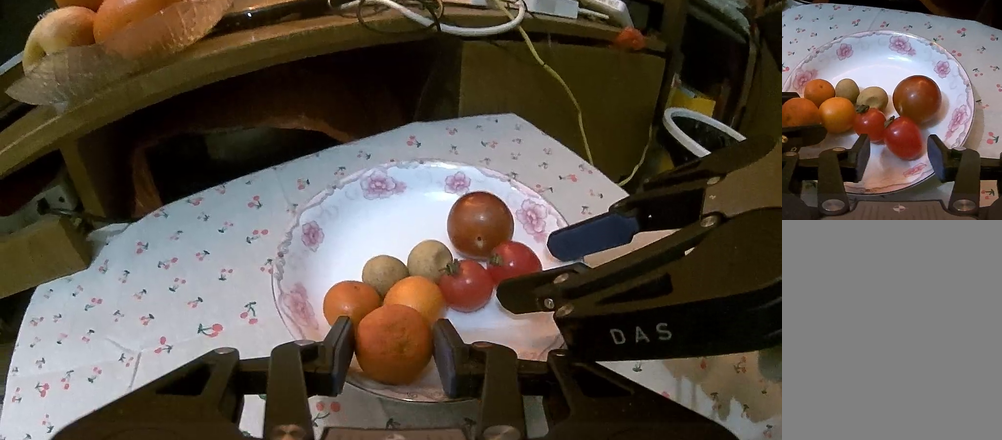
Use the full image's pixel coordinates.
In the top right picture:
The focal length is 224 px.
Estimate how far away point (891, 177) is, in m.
0.160
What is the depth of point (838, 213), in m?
0.052
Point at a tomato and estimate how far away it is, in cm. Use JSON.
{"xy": [903, 138], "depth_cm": 16.5}
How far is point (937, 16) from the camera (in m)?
0.322
